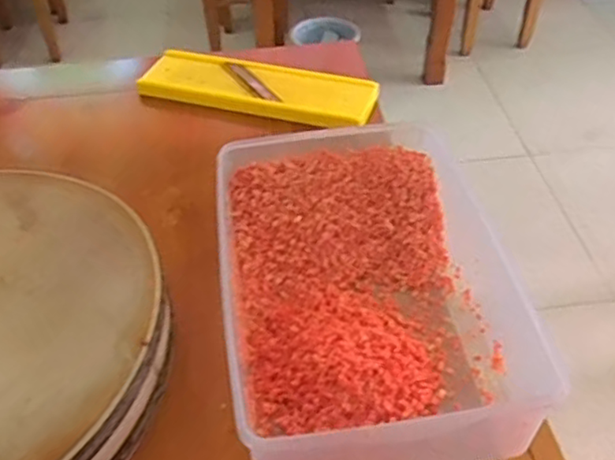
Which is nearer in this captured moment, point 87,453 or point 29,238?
point 87,453

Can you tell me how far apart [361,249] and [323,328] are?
11.2 centimetres

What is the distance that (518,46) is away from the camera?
2.518m

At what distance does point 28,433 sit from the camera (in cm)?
46.6

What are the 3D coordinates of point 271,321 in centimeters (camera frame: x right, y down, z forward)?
(-3.6, 9.2, 62.4)

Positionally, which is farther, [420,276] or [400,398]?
[420,276]

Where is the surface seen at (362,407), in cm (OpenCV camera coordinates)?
(4.8, 15.4, 54.3)

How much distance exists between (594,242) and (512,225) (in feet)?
0.759

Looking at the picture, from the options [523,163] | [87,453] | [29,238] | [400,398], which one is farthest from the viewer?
[523,163]

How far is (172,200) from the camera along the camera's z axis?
77.3 centimetres

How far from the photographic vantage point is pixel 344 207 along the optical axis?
678 millimetres

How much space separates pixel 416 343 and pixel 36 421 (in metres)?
0.335

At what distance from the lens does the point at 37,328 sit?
540mm

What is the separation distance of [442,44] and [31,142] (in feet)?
5.978

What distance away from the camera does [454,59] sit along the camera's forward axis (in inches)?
94.81

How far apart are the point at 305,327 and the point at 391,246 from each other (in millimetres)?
138

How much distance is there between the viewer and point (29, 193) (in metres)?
0.673

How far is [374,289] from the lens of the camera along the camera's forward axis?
0.654 meters

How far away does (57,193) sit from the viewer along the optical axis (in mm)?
671

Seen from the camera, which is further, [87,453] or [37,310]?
[37,310]

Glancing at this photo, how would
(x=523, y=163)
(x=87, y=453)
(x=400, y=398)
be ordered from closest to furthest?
(x=87, y=453)
(x=400, y=398)
(x=523, y=163)

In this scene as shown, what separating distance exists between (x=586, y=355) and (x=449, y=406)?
1.020 metres

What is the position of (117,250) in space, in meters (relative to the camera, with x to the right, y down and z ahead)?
(-0.183, 0.019, 0.606)
